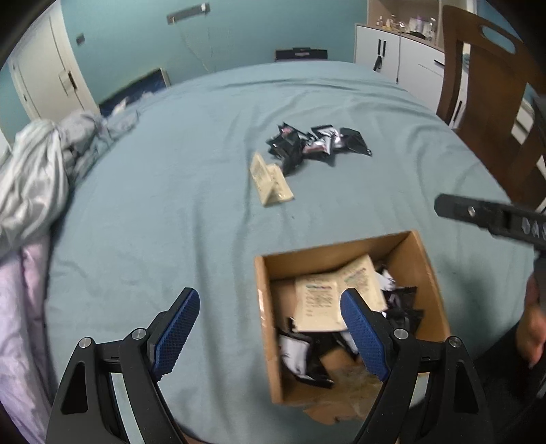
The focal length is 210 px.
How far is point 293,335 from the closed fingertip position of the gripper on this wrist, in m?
0.073

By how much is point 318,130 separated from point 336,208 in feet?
0.549

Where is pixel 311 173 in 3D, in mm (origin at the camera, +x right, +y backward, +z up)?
(66, -328, 96)

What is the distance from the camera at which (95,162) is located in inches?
17.49

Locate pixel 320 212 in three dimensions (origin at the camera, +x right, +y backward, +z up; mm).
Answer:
(69, -289, 28)

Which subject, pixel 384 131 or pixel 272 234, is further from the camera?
pixel 384 131

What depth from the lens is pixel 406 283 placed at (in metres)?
0.201

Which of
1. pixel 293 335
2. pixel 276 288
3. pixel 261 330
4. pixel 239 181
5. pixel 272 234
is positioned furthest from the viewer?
pixel 239 181

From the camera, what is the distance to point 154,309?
0.228 metres

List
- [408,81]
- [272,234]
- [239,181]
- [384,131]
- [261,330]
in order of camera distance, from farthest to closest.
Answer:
[408,81] → [384,131] → [239,181] → [272,234] → [261,330]

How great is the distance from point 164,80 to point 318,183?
1.664 metres

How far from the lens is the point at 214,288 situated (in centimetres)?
24.2

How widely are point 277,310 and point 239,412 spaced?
0.425 ft

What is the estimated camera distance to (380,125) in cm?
40.1

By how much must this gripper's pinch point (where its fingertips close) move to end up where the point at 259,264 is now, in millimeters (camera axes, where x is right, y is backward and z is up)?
(-9, -45, 8)

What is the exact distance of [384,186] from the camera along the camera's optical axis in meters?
0.307

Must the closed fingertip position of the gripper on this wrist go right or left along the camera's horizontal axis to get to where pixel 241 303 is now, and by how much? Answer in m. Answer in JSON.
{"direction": "left", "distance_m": 0.033}

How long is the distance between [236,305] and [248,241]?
8.4 centimetres

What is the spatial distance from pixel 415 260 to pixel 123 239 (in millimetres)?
414

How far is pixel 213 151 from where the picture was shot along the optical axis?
14.91 inches

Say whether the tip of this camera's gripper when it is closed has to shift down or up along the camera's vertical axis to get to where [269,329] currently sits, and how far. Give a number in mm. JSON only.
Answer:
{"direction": "down", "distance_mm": 39}

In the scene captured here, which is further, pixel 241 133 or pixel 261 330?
pixel 241 133

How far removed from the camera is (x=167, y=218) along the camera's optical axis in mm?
303

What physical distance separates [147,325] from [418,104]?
89.7 centimetres

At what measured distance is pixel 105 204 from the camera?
34.4 cm

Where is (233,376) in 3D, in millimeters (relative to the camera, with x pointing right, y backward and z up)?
(-40, -188, -156)
